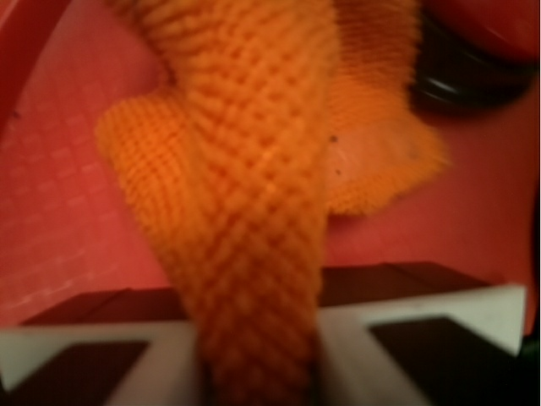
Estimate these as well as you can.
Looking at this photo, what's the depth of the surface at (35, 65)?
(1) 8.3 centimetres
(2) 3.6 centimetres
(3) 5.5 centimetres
1
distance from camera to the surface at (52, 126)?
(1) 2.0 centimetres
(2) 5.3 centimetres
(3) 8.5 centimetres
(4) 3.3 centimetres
3
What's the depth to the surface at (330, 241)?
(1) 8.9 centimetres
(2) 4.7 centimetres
1
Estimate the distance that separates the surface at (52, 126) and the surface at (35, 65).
2.1 centimetres
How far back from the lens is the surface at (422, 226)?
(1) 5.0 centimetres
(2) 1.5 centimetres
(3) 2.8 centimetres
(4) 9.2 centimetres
4
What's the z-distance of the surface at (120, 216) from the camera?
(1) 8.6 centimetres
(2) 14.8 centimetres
1
